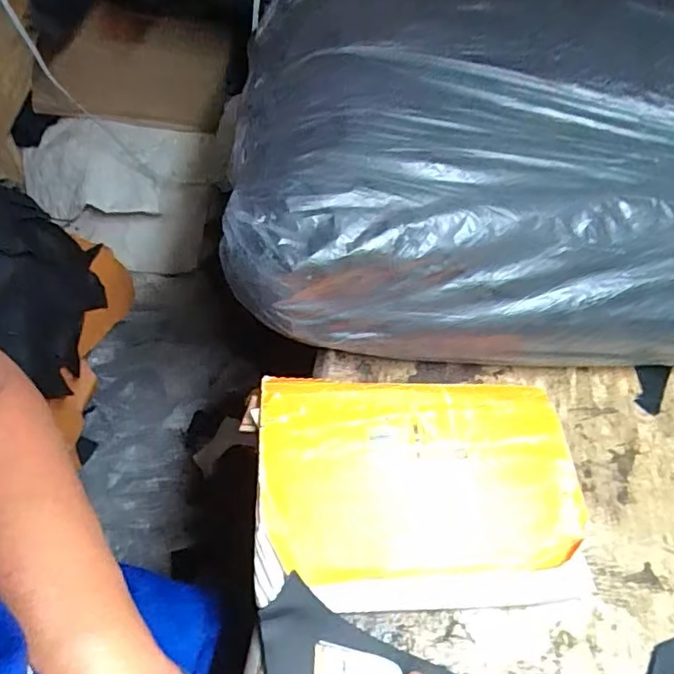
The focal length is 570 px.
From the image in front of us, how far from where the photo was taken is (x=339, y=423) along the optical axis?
363 millimetres

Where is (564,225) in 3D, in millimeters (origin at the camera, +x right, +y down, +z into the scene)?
(148, -73, 368)

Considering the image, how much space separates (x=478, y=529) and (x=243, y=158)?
31.3 centimetres

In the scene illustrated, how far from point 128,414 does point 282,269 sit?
0.755m

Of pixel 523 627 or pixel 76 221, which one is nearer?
pixel 523 627

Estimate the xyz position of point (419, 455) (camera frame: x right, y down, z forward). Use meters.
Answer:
(0.052, 0.075, 0.358)

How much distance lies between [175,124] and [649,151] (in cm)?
96.3

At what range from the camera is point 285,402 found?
372mm

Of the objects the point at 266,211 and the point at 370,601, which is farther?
the point at 266,211

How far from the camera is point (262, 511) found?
13.15 inches

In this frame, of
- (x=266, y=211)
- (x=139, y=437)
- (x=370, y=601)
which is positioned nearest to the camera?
(x=370, y=601)

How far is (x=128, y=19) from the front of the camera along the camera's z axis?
0.910 m

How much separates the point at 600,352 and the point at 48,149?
104.1 centimetres

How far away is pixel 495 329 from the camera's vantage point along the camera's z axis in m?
0.392

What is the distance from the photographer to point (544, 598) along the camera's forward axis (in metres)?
0.332

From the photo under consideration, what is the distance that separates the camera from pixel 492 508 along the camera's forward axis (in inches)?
13.57

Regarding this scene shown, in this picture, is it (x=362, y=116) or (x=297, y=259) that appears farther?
(x=362, y=116)

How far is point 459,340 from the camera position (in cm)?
39.8

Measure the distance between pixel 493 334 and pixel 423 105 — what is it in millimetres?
169

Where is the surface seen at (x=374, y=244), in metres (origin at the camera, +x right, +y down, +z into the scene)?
(0.023, -0.058, 0.353)

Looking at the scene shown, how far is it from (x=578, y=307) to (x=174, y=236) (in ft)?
2.825

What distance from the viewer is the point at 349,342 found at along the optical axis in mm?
390

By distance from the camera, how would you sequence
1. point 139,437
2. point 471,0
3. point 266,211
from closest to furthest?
point 266,211
point 471,0
point 139,437
